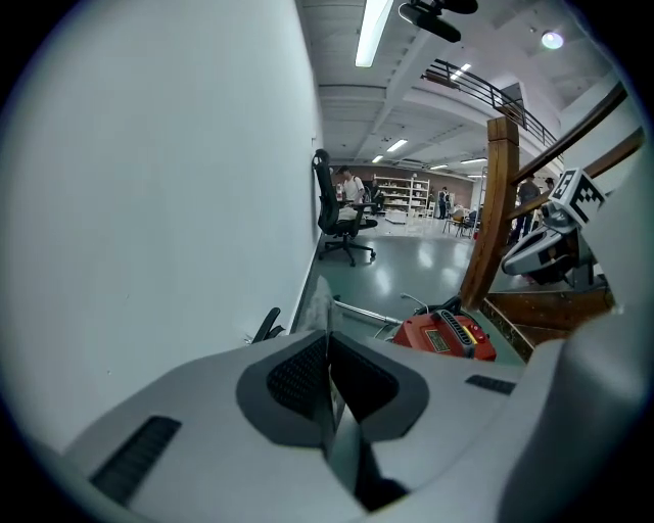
Of the spot at pixel (416,126) and the spot at pixel (453,353), the one in front from the camera's view is the spot at pixel (453,353).
A straight line from the office chair at (333,221) to the spot at pixel (211,237) would be 127 cm long.
The distance between the lens and the spot at pixel (353,121) is 293 cm.
Of the office chair at (333,221) and the spot at pixel (293,313), the lower depth value goes to the spot at pixel (293,313).
The spot at pixel (441,276) and the spot at pixel (293,313) are 146 cm apart.
